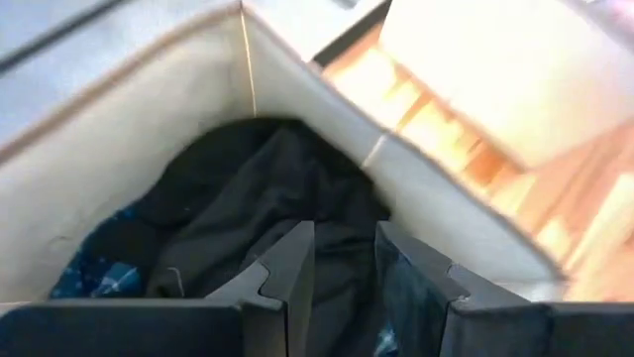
Tell me whether the black garment at pixel column 268, row 188 is left or right of the end effector.
Left
How much more must the gripper move forward for its fingers to be level with the black garment at pixel column 268, row 188?
~13.4 centimeters
